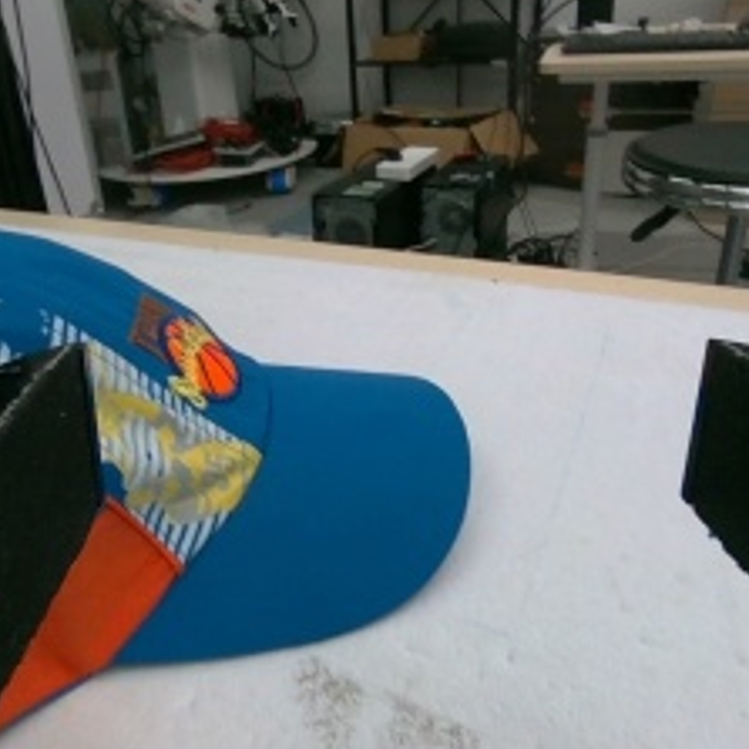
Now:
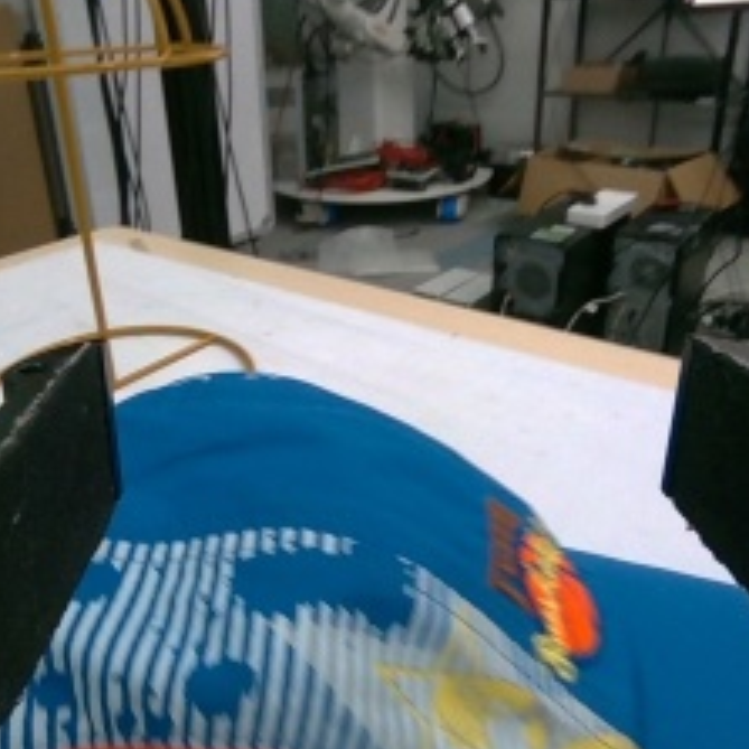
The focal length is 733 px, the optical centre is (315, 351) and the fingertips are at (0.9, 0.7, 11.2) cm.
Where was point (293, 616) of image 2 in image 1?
out of view
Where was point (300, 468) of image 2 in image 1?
out of view
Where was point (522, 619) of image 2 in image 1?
[158, 365]
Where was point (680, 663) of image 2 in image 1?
[308, 407]
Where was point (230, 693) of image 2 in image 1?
out of view
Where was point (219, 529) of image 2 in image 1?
out of view
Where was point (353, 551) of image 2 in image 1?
[0, 306]
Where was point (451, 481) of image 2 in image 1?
[107, 281]
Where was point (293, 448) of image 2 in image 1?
out of view
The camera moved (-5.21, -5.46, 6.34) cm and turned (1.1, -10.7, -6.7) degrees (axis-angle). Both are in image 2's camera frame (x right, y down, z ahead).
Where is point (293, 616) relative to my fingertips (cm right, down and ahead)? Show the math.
Match in image 1: out of view, so can't triangulate
Depth by eye ≈ 13.2 cm
Right of the camera = (x - centre x) * depth / focal length = (293 - 315) * 13.2 / 733 = -0.4 cm
Down from the camera = (y - centre y) * depth / focal length = (616 - 351) * 13.2 / 733 = 4.8 cm
Offset = (right, down, depth) - fingertips = (-0.4, 4.8, 13.2) - (0.9, 0.7, 11.2) = (-1.3, 4.1, 2.0) cm
Between the fingers? no
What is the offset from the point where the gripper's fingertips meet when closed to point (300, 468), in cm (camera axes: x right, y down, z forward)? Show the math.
Match in image 1: out of view, so can't triangulate
Depth by eye ≈ 16.0 cm
Right of the camera = (x - centre x) * depth / focal length = (300 - 315) * 16.0 / 733 = -0.3 cm
Down from the camera = (y - centre y) * depth / focal length = (468 - 351) * 16.0 / 733 = 2.6 cm
Offset = (right, down, depth) - fingertips = (-0.3, 2.6, 16.0) - (0.9, 0.7, 11.2) = (-1.2, 1.9, 4.8) cm
Between the fingers? no
